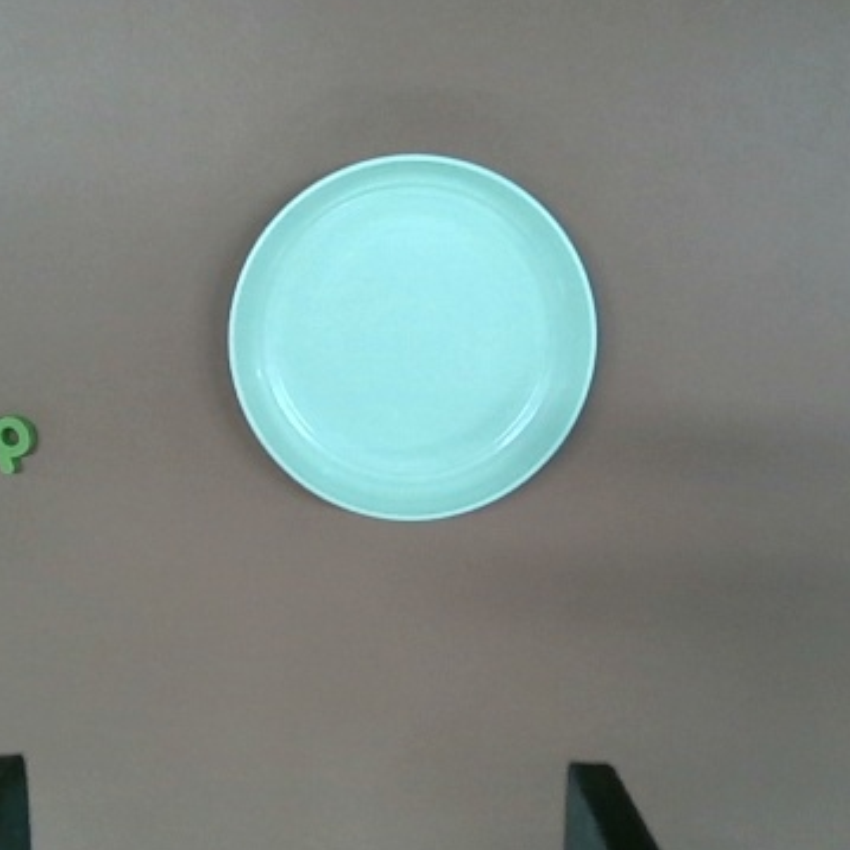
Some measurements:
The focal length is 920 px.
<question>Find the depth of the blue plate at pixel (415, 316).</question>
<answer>20.1 in</answer>
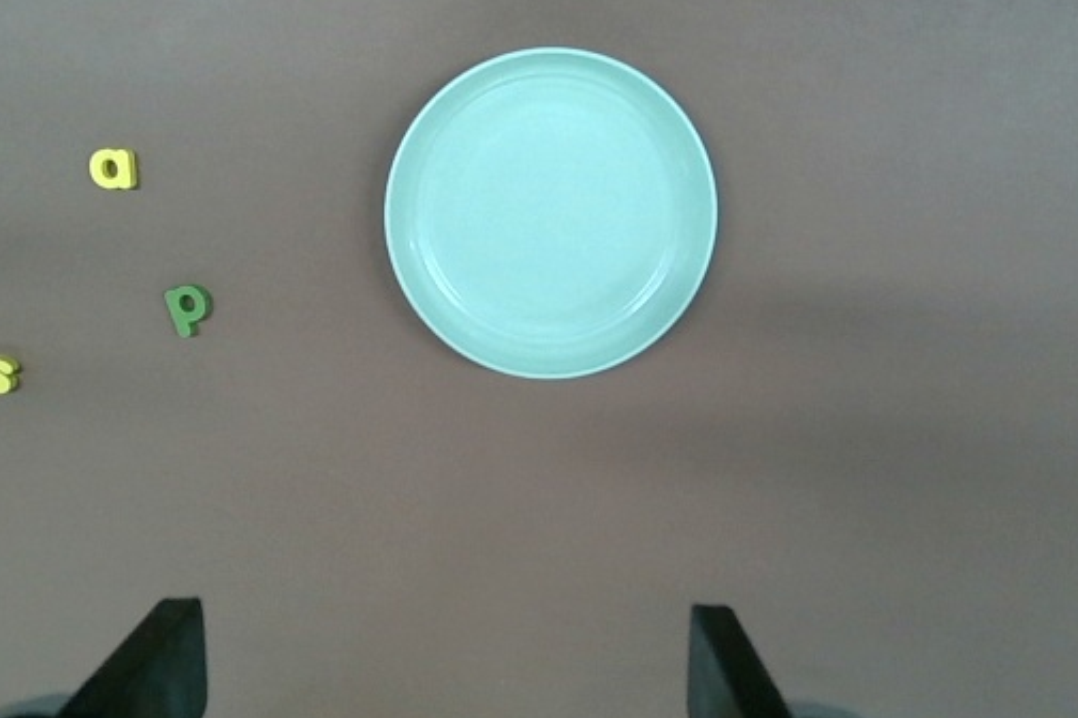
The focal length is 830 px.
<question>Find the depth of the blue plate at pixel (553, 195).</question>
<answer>20.1 in</answer>
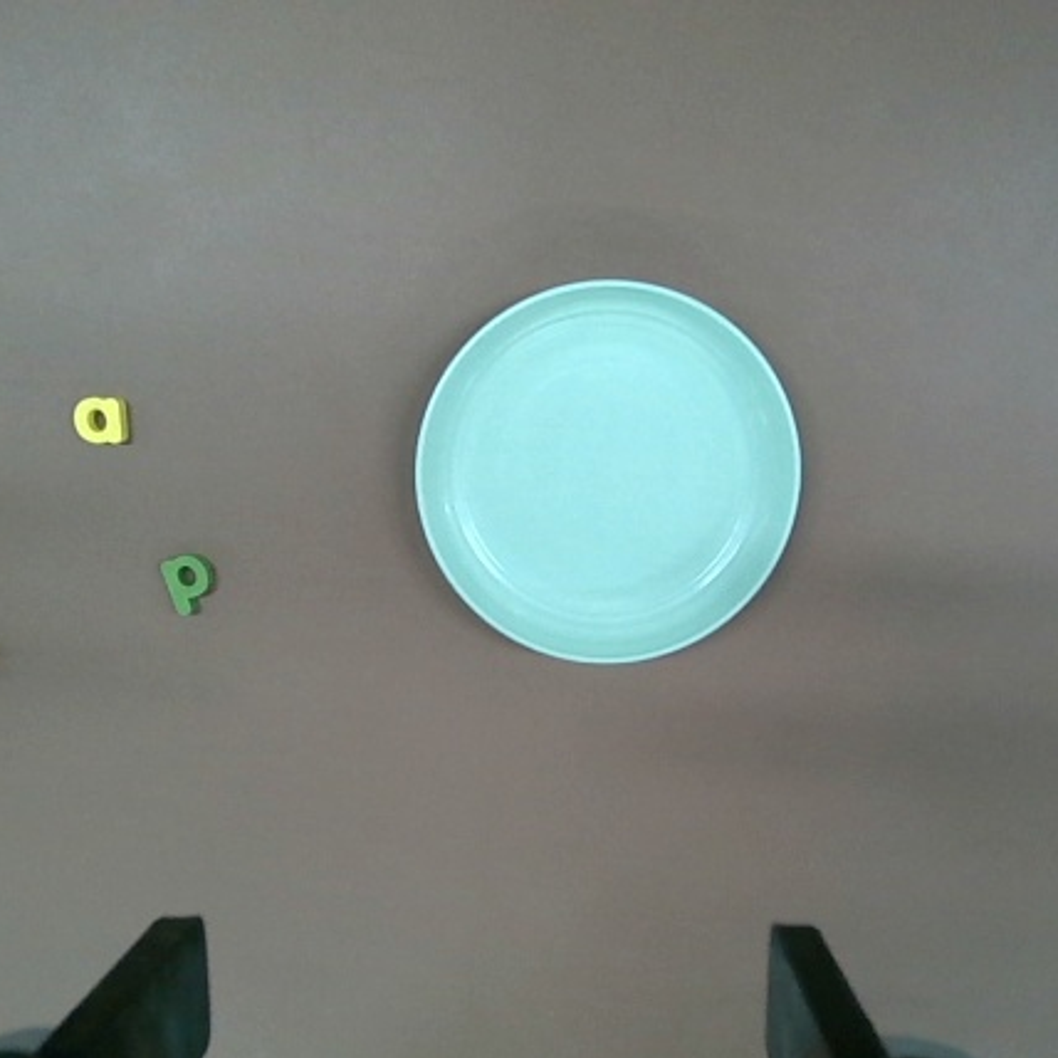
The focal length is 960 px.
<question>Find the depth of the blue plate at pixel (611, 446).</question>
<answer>20.1 in</answer>
